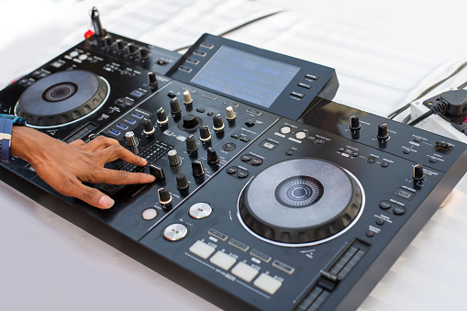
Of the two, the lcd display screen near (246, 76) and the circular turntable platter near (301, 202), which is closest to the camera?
The circular turntable platter
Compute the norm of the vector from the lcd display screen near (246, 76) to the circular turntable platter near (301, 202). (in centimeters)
31.2 cm
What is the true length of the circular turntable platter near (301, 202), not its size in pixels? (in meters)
0.152 m
